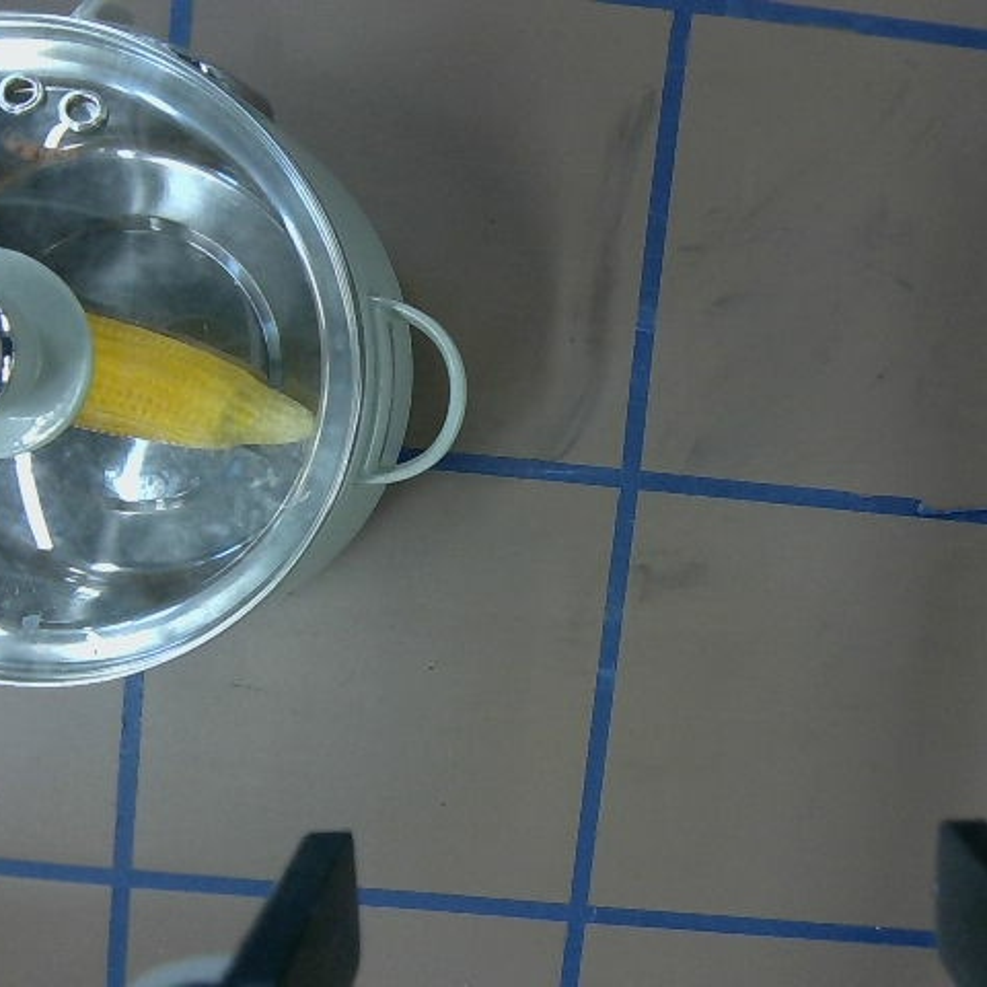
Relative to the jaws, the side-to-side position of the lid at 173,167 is 17cm to the left.
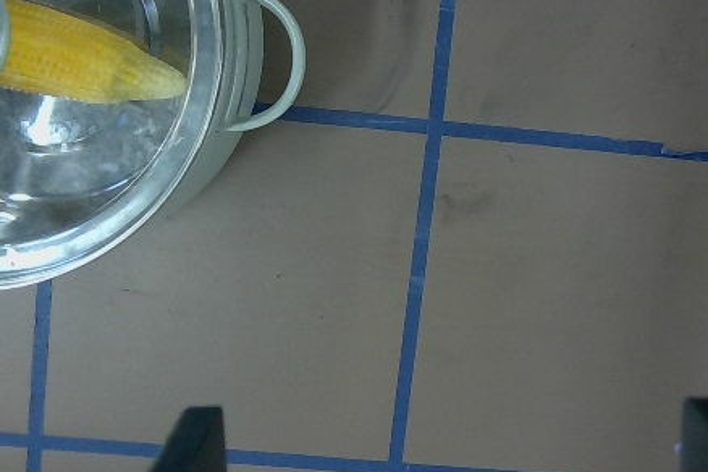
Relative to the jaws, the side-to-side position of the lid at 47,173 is 20cm to the left.
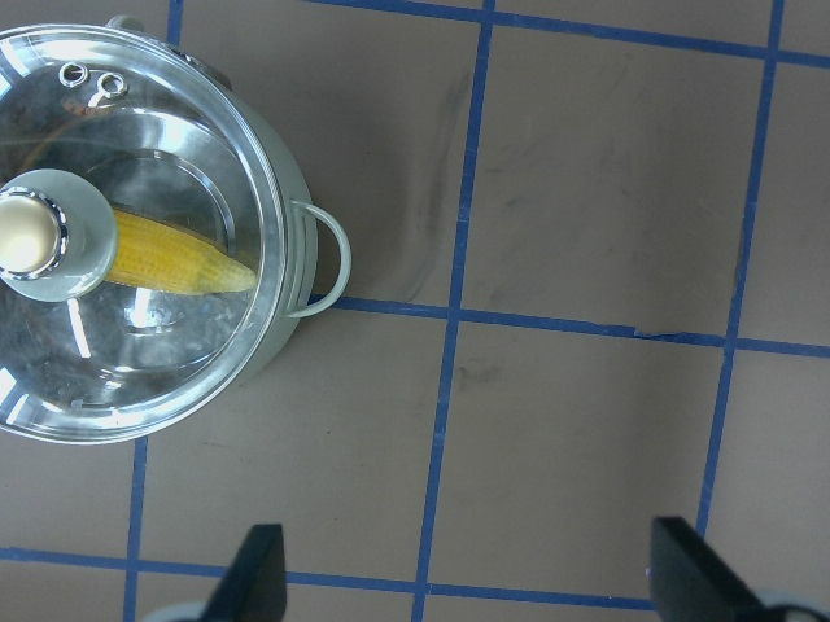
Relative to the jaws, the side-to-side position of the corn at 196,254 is 16cm to the left.
